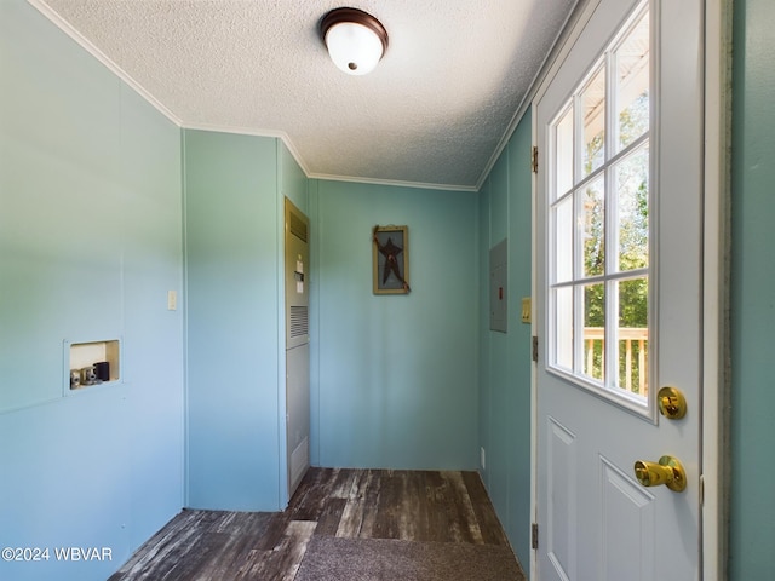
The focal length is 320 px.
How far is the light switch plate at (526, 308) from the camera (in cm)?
142.7
